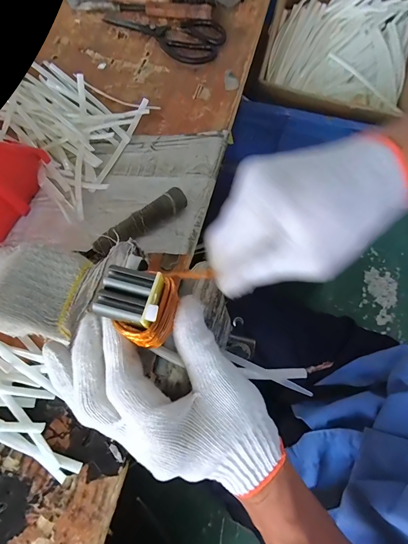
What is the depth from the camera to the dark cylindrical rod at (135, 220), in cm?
38.5
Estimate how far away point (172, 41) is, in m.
0.556
